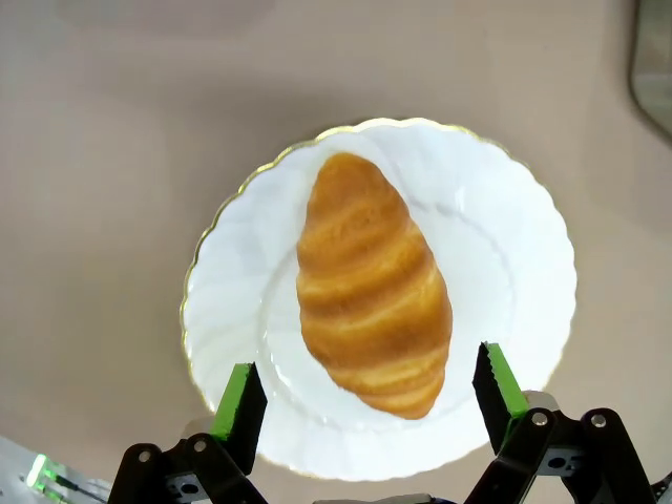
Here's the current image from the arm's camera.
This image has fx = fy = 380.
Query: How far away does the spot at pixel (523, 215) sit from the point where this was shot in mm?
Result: about 180 millimeters
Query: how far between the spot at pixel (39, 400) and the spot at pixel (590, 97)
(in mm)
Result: about 422 millimeters
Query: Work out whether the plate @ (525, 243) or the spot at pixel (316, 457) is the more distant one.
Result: the spot at pixel (316, 457)
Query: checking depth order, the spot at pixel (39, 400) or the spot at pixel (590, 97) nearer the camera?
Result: the spot at pixel (590, 97)
